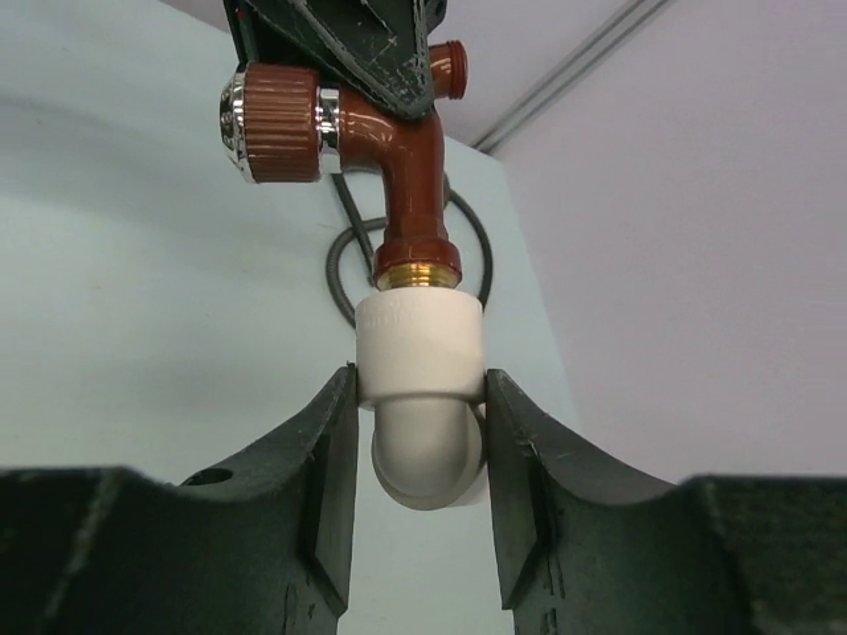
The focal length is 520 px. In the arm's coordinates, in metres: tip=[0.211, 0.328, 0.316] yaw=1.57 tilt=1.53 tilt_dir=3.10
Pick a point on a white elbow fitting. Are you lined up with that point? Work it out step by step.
White elbow fitting: pixel (418, 334)
Spot straight below the gripper: (425, 379)
Offset right in the image ~ -0.015 m
Offset up in the image ~ 0.001 m
Image right, in the arm's axes = (cos(yaw), sin(yaw)) = (cos(1.57), sin(1.57)) = (0.001, 1.000)
Image up, in the arm's axes = (-sin(yaw), cos(yaw)) = (-1.000, 0.001)
Move = offset right * image right + offset up * image up = -0.015 * (0.001, 1.000) + 0.001 * (-1.000, 0.001) = (-0.001, -0.015) m
New position = tip + move = (0.211, 0.328) + (-0.001, -0.015) = (0.210, 0.313) m
Distance to move = sqrt((-0.001)**2 + (-0.015)**2) = 0.015 m
Lined up (within 0.02 m)? 0.015 < 0.02, so yes
